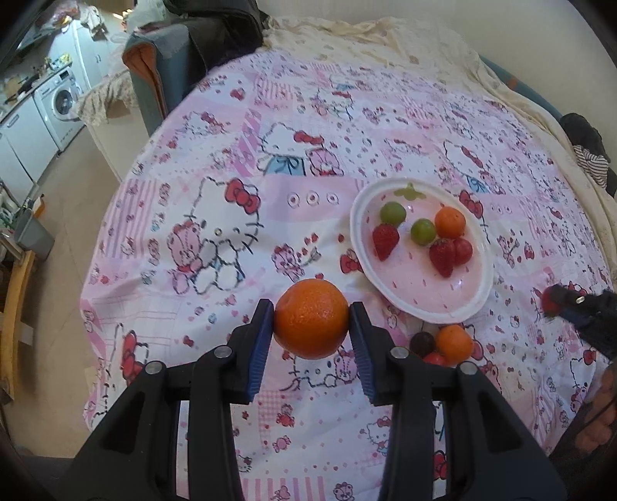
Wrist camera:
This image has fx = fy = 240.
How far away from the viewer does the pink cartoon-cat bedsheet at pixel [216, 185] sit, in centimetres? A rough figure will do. That's 24 cm.
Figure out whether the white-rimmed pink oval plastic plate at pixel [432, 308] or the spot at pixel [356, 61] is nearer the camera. That would be the white-rimmed pink oval plastic plate at pixel [432, 308].
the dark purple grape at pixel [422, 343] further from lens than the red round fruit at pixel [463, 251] no
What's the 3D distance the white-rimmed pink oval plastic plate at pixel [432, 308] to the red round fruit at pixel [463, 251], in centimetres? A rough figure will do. That's roughly 9 cm.
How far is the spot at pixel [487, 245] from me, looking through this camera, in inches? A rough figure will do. The spot at pixel [487, 245] sits about 10 in away.
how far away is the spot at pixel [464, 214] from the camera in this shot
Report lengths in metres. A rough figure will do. 0.28 m, roughly.
